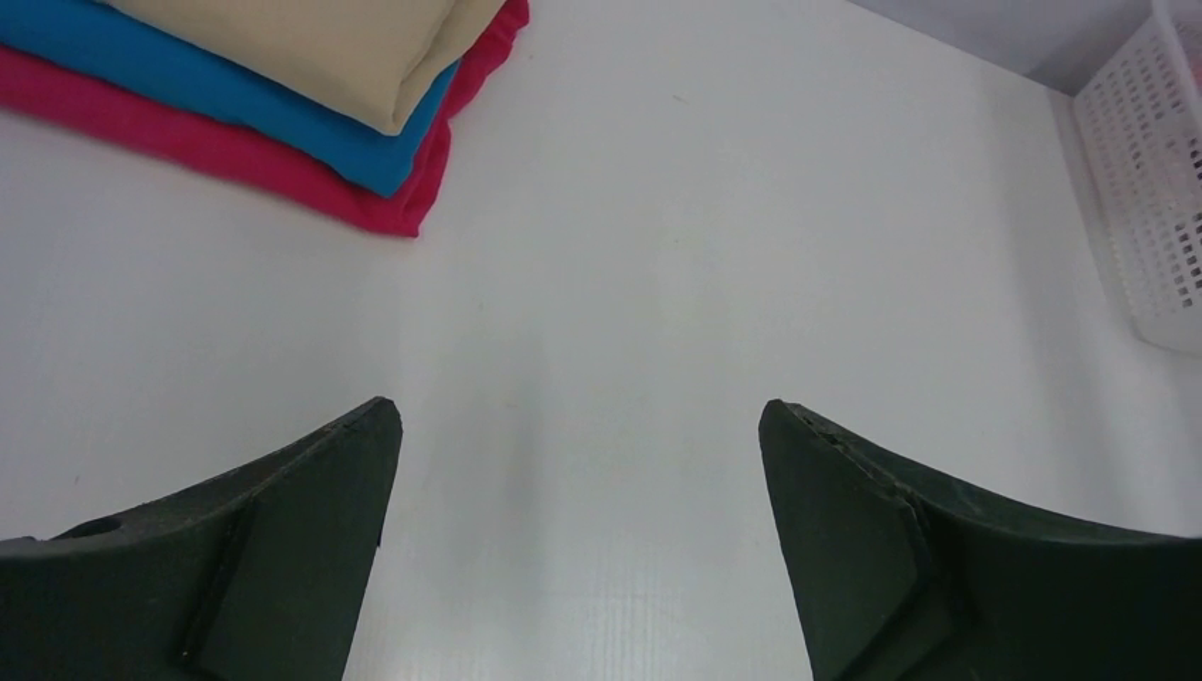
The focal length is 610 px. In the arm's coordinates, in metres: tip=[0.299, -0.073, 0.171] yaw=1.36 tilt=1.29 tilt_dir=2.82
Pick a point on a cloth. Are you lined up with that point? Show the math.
Cloth: pixel (72, 31)
Going straight down, the gripper lands at: (470, 503)
Offset right in the image ~ -0.178 m
Offset up in the image ~ 0.162 m
Image right, in the arm's axes = (cos(yaw), sin(yaw)) = (cos(1.36), sin(1.36)) = (0.209, 0.978)
Image up, in the arm's axes = (-sin(yaw), cos(yaw)) = (-0.978, 0.209)
Move = offset right * image right + offset up * image up = -0.178 * (0.209, 0.978) + 0.162 * (-0.978, 0.209) = (-0.196, -0.140) m
New position = tip + move = (0.299, -0.073) + (-0.196, -0.140) = (0.103, -0.213) m
Length of the move = sqrt((-0.196)**2 + (-0.140)**2) = 0.241 m
Lined up (within 0.02 m)? 0.241 >= 0.02, so no
